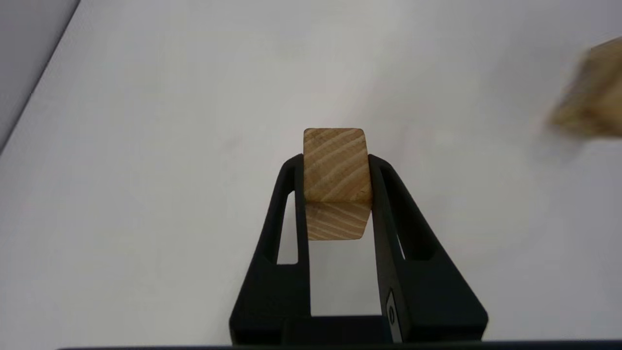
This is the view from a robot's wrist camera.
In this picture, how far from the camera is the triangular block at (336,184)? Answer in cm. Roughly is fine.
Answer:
Approx. 12 centimeters
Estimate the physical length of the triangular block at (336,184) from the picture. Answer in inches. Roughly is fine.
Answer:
Approx. 2 inches
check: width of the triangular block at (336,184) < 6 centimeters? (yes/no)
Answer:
Yes
